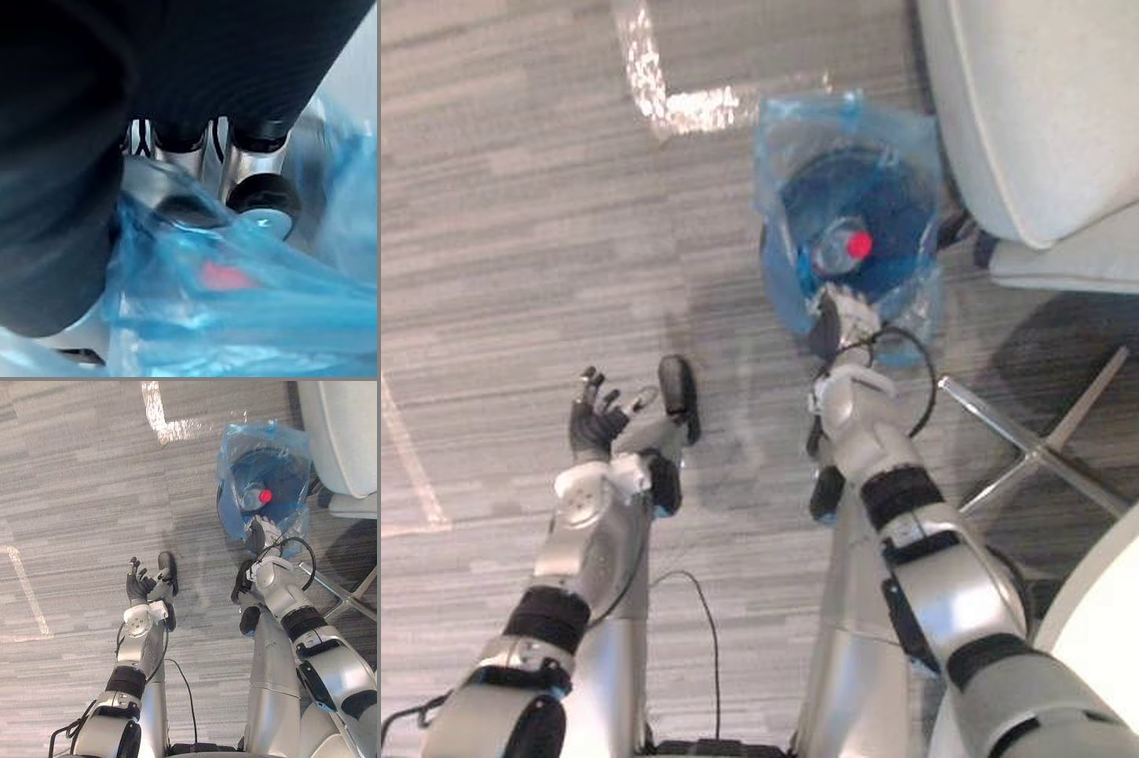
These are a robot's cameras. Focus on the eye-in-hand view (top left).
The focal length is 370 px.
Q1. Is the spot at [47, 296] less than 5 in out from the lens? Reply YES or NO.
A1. YES

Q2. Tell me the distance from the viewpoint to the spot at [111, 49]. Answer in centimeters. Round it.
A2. 5

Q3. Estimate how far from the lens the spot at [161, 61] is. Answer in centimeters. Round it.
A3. 6

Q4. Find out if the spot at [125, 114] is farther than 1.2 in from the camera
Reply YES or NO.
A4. YES

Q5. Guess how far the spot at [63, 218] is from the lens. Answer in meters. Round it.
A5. 0.07

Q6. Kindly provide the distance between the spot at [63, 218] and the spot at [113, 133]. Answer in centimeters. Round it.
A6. 2

